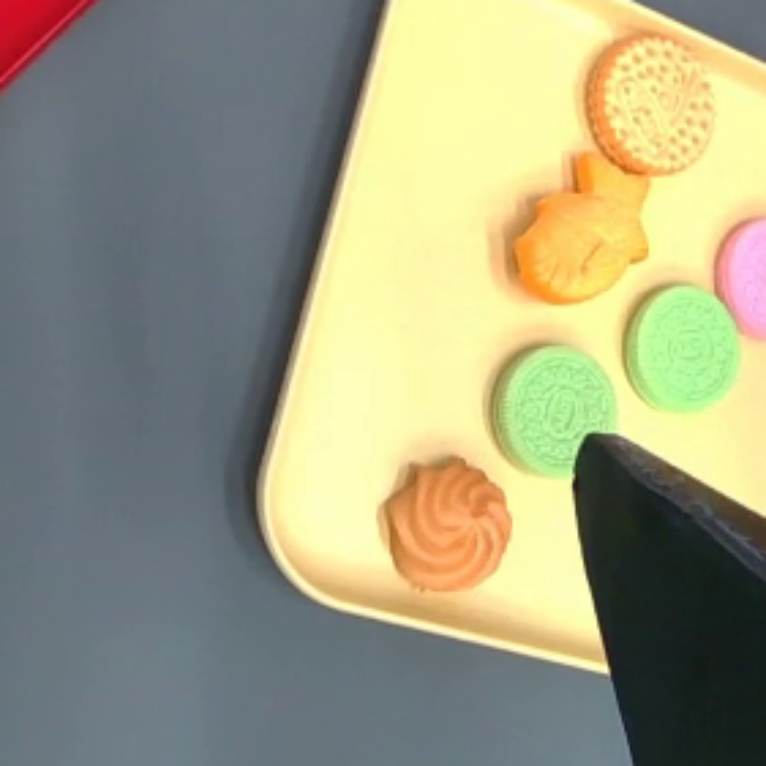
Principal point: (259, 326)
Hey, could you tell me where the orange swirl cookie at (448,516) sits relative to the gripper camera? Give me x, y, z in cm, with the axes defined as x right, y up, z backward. 5.9, -5.9, -33.1
